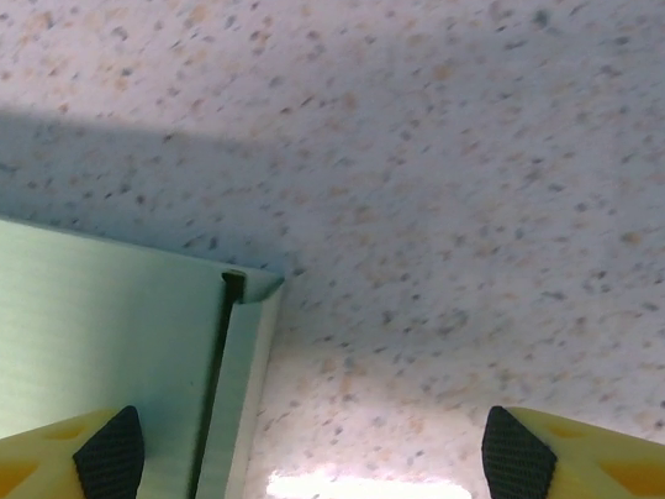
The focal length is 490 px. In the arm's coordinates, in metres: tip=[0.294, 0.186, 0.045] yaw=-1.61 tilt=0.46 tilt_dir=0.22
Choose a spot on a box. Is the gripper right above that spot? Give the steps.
Box: pixel (46, 322)
Where the gripper would land: (330, 381)
Error right in the picture ≈ -0.067 m
Error up in the picture ≈ 0.018 m
Picture right, in the arm's axes = (cos(yaw), sin(yaw)) = (cos(-1.61), sin(-1.61)) = (-0.039, -0.999)
Picture up, in the arm's axes = (-sin(yaw), cos(yaw)) = (0.999, -0.039)
Move = error right * picture right + error up * picture up = -0.067 * (-0.039, -0.999) + 0.018 * (0.999, -0.039) = (0.021, 0.066) m
Goal = tip + move = (0.294, 0.186) + (0.021, 0.066) = (0.315, 0.252) m
Length of the move = sqrt(0.021^2 + 0.066^2) = 0.069 m
Lined up (within 0.02 m)? 0.069 >= 0.02, so no
